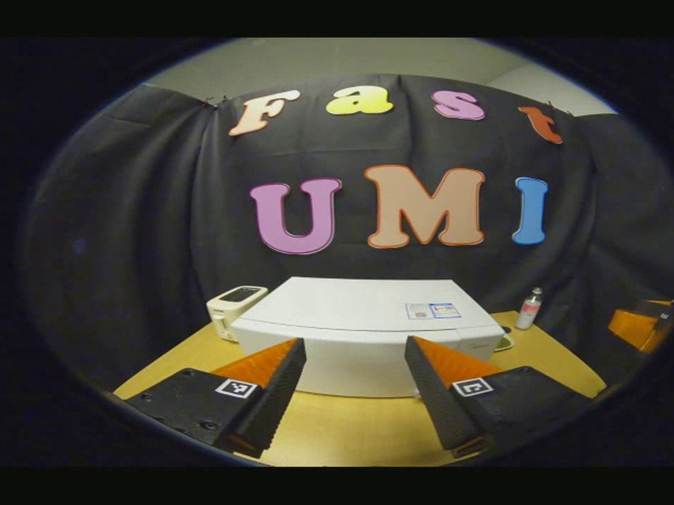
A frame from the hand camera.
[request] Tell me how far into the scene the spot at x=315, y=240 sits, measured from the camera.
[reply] about 0.675 metres
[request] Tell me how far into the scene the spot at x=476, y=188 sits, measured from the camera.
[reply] about 0.554 metres
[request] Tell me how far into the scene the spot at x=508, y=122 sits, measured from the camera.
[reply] about 0.418 metres
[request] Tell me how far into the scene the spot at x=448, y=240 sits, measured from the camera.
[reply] about 0.611 metres
